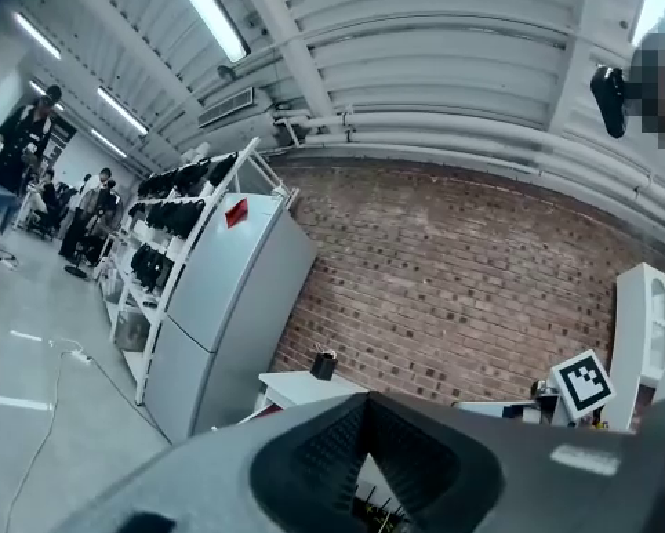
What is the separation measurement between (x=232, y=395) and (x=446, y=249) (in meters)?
1.626

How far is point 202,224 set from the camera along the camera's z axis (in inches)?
49.68

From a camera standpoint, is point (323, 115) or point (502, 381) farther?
point (323, 115)

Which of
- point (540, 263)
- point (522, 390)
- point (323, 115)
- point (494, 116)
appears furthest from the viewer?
point (323, 115)

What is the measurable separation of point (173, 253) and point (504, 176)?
2.524 m

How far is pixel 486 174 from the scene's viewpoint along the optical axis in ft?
4.421

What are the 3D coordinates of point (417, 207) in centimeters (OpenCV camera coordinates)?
(61.7, -44.8, 145.4)

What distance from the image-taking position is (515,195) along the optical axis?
1189 millimetres

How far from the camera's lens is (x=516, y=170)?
118.8cm

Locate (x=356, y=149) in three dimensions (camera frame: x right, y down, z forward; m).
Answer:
(0.211, -1.142, 1.919)

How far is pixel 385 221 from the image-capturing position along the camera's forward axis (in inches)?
59.34

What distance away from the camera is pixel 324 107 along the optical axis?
5.815 ft

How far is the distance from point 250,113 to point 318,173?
3.438ft

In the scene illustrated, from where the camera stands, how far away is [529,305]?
2.949ft

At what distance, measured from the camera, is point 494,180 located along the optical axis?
1.301 m

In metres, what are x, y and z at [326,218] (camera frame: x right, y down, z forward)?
(-0.054, -0.397, 1.738)

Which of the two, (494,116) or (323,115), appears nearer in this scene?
(494,116)

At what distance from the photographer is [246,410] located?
1196 mm

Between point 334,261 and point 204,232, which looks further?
point 334,261

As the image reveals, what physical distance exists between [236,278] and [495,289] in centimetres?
144.4

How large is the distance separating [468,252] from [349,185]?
1130mm

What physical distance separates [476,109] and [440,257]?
129.2 centimetres

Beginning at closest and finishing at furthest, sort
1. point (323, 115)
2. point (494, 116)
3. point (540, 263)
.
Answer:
point (540, 263) → point (494, 116) → point (323, 115)
